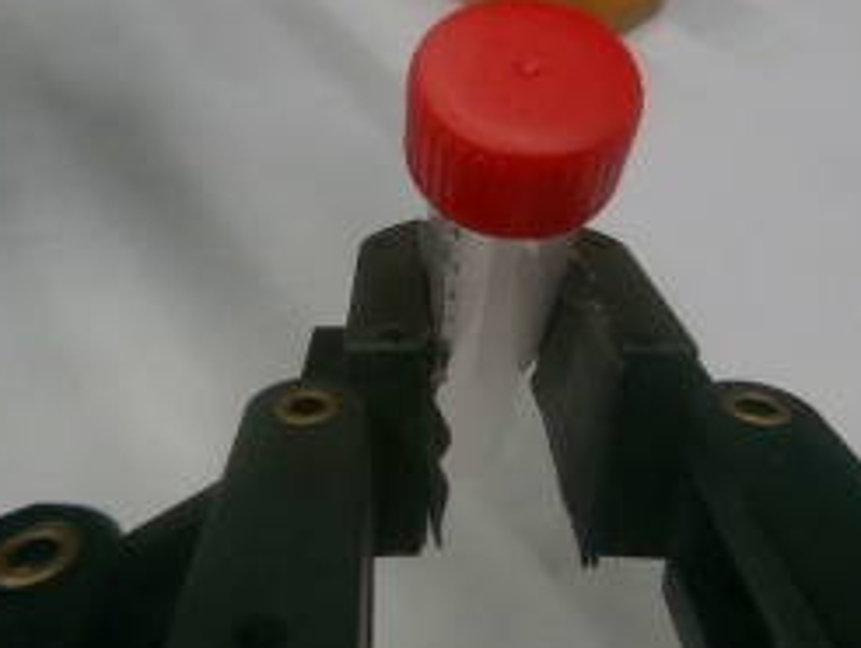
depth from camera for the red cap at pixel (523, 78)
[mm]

Approximately 63mm

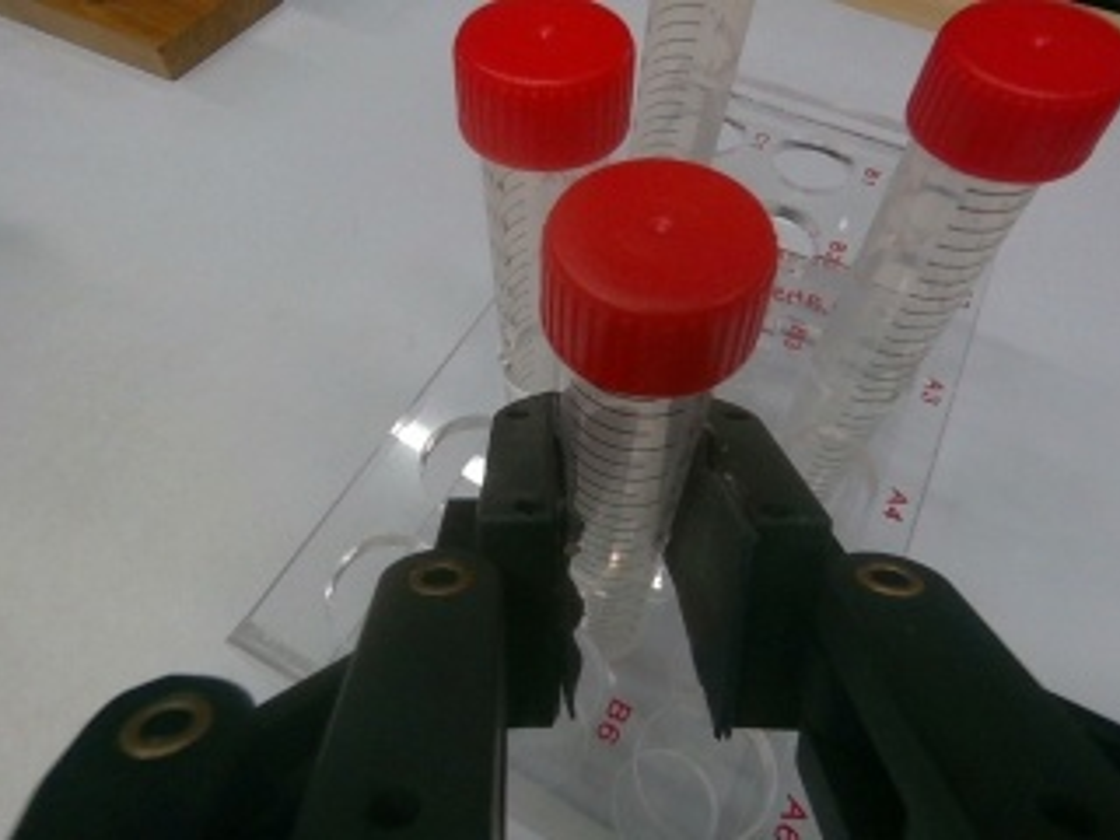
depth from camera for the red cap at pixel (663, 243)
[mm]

Approximately 55mm

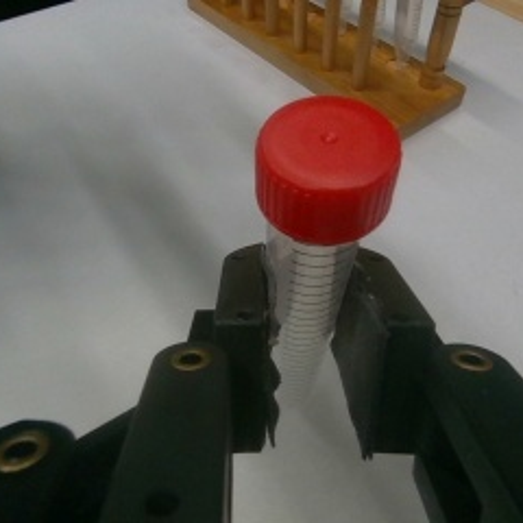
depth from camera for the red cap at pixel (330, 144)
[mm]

Approximately 62mm

